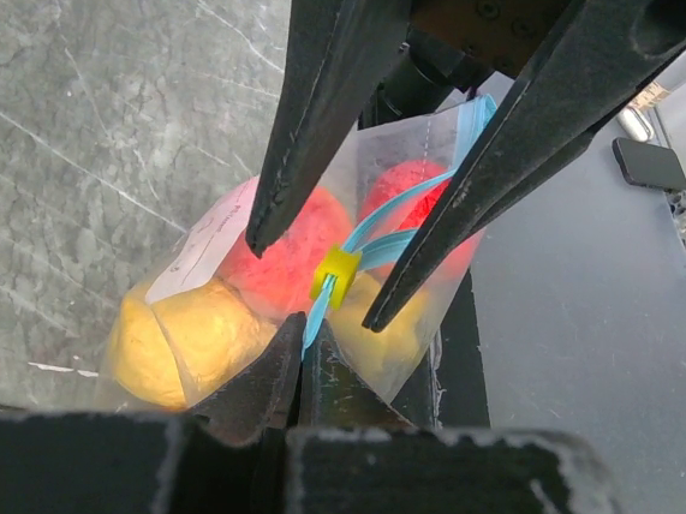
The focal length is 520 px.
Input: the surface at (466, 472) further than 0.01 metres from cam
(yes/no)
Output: Yes.
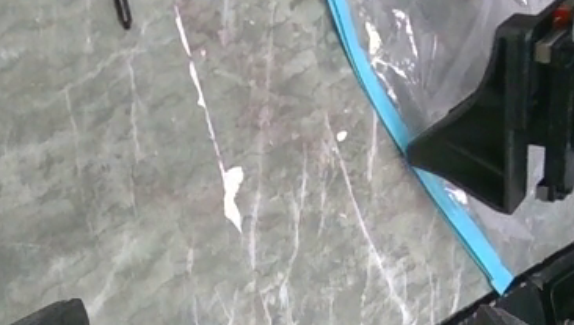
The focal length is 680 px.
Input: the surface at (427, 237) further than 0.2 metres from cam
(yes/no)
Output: Yes.
